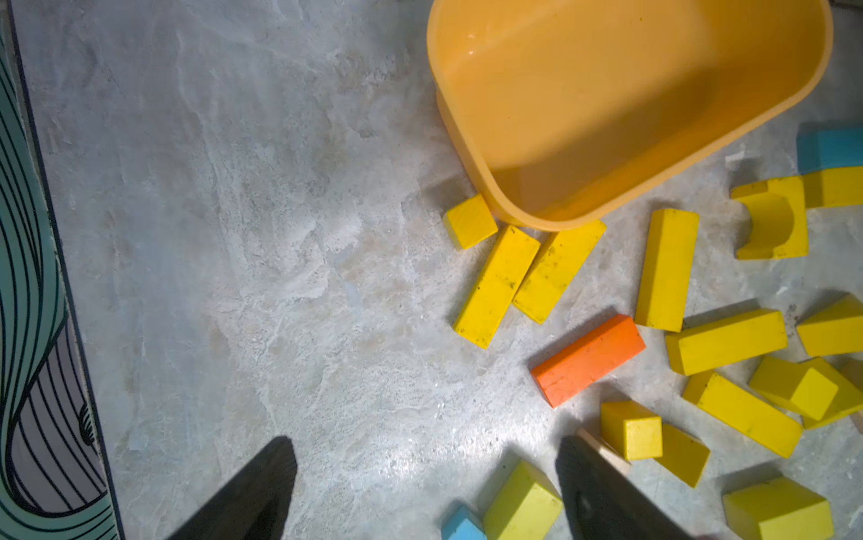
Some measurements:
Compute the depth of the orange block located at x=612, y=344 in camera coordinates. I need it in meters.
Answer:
It's roughly 0.240m from the lens.
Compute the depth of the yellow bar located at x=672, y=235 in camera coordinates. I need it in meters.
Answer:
It's roughly 0.240m from the lens.
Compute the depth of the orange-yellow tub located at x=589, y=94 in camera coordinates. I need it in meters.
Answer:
It's roughly 0.246m from the lens.
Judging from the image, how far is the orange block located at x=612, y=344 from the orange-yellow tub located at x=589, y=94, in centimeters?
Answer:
They're about 18.9cm apart.
